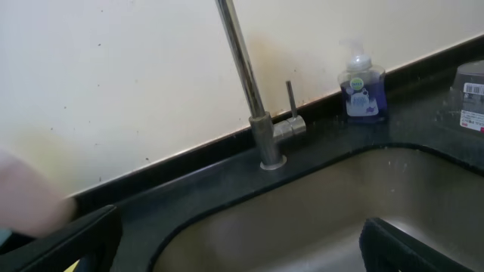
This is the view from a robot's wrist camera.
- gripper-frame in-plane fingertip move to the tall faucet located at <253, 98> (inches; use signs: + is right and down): +0.6, +2.3
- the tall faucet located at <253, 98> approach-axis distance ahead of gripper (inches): 12.4
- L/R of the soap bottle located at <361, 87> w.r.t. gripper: right
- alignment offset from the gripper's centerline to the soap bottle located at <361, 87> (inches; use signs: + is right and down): +8.5, +2.3
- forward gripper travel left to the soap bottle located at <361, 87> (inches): 15.1
